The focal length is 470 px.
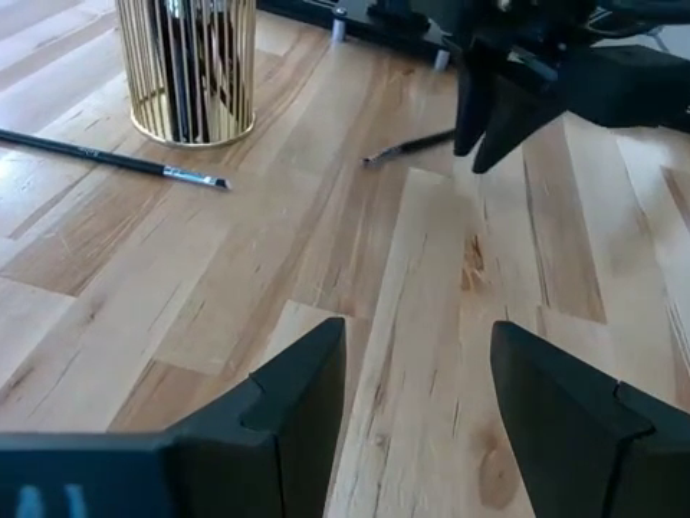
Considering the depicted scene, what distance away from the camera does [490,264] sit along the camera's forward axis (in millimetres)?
277

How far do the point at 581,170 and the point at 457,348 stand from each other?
0.234m

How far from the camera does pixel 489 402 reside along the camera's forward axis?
0.695 feet

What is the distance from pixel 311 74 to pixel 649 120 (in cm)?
27.8

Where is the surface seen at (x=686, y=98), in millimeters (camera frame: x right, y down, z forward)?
(174, -82, 221)

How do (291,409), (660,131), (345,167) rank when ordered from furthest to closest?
(660,131) → (345,167) → (291,409)

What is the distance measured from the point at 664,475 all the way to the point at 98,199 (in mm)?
281

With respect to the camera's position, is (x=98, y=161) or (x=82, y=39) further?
(x=82, y=39)

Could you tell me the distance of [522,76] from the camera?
0.845 ft

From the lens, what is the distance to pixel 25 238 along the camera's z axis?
239 mm

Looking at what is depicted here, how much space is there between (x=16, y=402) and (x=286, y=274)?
122 millimetres

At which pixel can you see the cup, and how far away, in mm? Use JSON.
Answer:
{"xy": [187, 72], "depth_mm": 283}

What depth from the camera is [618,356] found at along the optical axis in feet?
0.791

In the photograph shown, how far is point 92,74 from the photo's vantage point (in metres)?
0.351

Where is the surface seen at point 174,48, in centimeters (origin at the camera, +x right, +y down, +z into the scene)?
(-9.6, -12.0, 27.3)

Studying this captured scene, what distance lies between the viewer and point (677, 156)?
1.391 ft

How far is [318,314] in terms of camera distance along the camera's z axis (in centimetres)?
23.3

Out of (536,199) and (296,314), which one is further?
(536,199)
